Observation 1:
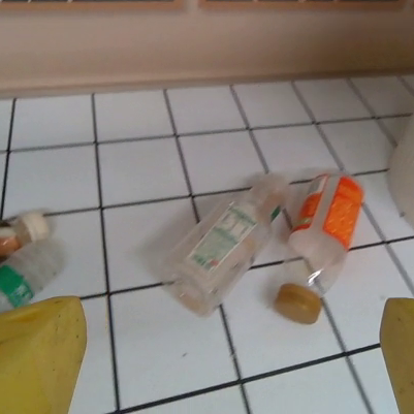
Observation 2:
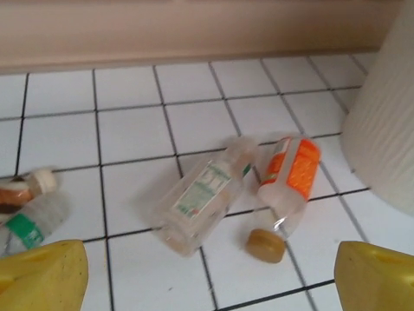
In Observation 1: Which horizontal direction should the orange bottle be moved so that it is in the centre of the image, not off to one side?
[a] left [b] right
[a] left
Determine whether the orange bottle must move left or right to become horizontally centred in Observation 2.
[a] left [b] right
[a] left
